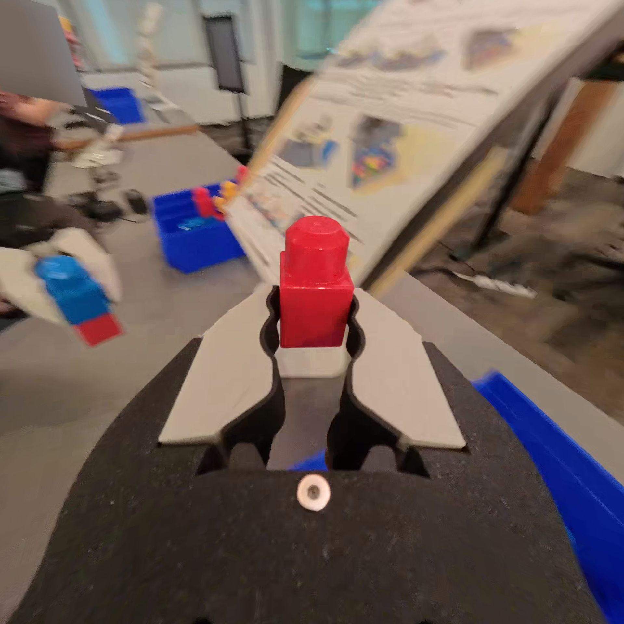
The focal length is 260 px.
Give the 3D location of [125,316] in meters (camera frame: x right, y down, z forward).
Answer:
(-0.356, 0.008, 0.499)

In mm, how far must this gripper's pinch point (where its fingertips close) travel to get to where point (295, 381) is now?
281

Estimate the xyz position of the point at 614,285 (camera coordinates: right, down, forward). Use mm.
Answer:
(1812, -157, 1569)

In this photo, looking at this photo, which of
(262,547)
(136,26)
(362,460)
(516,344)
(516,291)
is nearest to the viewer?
(262,547)

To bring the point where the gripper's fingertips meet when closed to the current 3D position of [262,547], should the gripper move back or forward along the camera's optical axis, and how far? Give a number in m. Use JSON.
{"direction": "back", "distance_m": 0.100}

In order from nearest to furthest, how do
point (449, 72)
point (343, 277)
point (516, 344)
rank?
point (343, 277) → point (449, 72) → point (516, 344)

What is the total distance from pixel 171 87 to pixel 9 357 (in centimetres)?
514.6

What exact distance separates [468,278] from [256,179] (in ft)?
5.236

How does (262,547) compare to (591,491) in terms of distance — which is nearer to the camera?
(262,547)

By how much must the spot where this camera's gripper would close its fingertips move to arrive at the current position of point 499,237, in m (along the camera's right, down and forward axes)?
(1.381, -0.536, 1.785)

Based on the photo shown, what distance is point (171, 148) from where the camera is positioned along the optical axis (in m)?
1.400

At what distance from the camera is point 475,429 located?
0.065m

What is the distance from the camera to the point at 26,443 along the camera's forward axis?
34.4cm

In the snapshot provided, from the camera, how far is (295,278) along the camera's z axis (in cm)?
11.0

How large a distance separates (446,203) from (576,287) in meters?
1.828

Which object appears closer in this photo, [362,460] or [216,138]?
[362,460]

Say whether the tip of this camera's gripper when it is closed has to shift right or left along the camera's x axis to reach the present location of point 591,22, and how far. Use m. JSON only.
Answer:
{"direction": "right", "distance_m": 0.187}

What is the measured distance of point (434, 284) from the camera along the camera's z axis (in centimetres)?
161.7

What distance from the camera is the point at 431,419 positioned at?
6.7 centimetres

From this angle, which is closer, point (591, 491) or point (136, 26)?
point (591, 491)

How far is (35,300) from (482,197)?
305.3 cm

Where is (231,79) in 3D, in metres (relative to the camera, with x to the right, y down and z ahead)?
(-0.470, -1.352, 1.524)

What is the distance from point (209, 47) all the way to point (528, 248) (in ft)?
7.866

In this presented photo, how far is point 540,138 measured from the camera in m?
1.356

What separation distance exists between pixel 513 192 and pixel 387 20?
1.696m

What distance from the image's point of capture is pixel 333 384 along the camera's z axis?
0.392m

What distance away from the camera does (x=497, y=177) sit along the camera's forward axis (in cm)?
274.3
